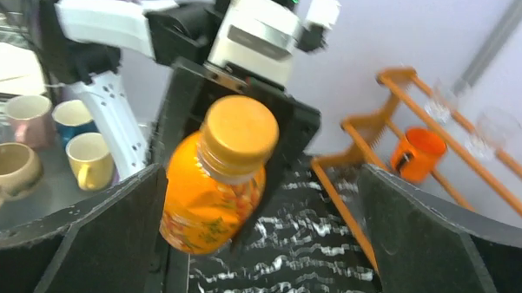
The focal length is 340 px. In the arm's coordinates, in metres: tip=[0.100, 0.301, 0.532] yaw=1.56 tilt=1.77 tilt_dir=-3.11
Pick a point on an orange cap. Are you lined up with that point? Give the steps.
Orange cap: pixel (239, 130)
Going straight down, the gripper lands: below the image
Offset right in the image ≈ -0.009 m
Offset up in the image ≈ 0.033 m
Image right, in the arm's axes = (cos(yaw), sin(yaw)) = (cos(1.56), sin(1.56)) = (0.011, 1.000)
Image up, in the arm's axes = (-sin(yaw), cos(yaw)) = (-1.000, 0.011)
Move = offset right × image right + offset up × image up = -0.009 × (0.011, 1.000) + 0.033 × (-1.000, 0.011) = (-0.033, -0.009) m
New position = tip + move = (0.100, 0.301) + (-0.033, -0.009) = (0.067, 0.292) m
Distance to move = √((-0.033)² + (-0.009)²) = 0.034 m
Lined up (within 0.02 m)? 0.034 ≥ 0.02, so no
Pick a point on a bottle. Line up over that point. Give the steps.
Bottle: pixel (216, 172)
Going straight down, the gripper lands: below the image
Offset right in the image ≈ -0.017 m
Offset up in the image ≈ 0.027 m
Image right, in the arm's axes = (cos(yaw), sin(yaw)) = (cos(1.56), sin(1.56)) = (0.011, 1.000)
Image up, in the arm's axes = (-sin(yaw), cos(yaw)) = (-1.000, 0.011)
Move = offset right × image right + offset up × image up = -0.017 × (0.011, 1.000) + 0.027 × (-1.000, 0.011) = (-0.027, -0.017) m
New position = tip + move = (0.100, 0.301) + (-0.027, -0.017) = (0.073, 0.284) m
Distance to move = √((-0.027)² + (-0.017)²) = 0.032 m
Lined up to begin with (within 0.02 m)? 0.032 ≥ 0.02, so no
